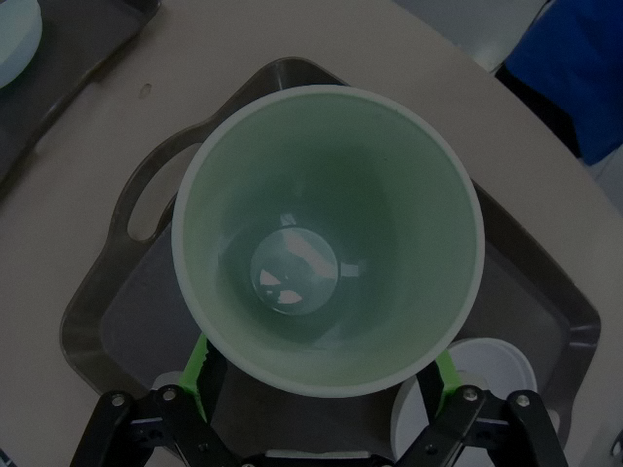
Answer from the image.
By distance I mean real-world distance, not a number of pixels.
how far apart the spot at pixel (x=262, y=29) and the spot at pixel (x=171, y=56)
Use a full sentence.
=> As the crow flies, the spot at pixel (x=262, y=29) to the spot at pixel (x=171, y=56) is 8.6 centimeters.
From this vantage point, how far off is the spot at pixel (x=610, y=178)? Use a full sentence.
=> The estimated depth of the spot at pixel (x=610, y=178) from the camera is 137.6 centimeters.
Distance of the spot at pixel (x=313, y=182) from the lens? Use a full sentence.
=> In this image, the depth of the spot at pixel (x=313, y=182) is roughly 13.9 centimeters.
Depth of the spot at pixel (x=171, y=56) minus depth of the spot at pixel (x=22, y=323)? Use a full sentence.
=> Behind the spot at pixel (x=22, y=323), at a greater camera distance, sits the spot at pixel (x=171, y=56), by 5.1 centimeters.
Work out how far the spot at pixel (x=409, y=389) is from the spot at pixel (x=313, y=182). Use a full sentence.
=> The segment joining the spot at pixel (x=409, y=389) and the spot at pixel (x=313, y=182) has a length of 14.3 centimeters.
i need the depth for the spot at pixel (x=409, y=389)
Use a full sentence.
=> The camera sees the spot at pixel (x=409, y=389) at a depth of 20.0 centimeters.
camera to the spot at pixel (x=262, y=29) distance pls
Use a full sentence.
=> The spot at pixel (x=262, y=29) is at a depth of 28.1 centimeters.
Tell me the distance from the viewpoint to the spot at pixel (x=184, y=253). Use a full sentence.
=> Along the camera's viewing axis, the spot at pixel (x=184, y=253) is 8.6 centimeters out.
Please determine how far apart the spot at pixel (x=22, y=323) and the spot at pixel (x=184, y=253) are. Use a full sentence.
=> The 3D distance between the spot at pixel (x=22, y=323) and the spot at pixel (x=184, y=253) comes to 25.7 centimeters.
